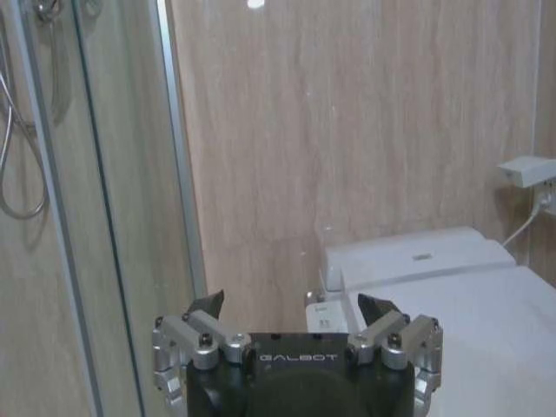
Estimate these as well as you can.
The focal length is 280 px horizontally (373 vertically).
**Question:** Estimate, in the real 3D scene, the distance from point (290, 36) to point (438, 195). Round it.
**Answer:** 58 centimeters

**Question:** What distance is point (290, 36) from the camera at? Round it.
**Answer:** 81 centimeters

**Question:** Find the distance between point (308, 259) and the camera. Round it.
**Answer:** 90 centimeters

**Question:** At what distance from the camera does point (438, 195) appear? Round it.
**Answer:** 88 centimeters

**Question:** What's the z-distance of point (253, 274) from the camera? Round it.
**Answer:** 90 centimeters

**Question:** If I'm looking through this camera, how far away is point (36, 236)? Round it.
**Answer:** 86 centimeters

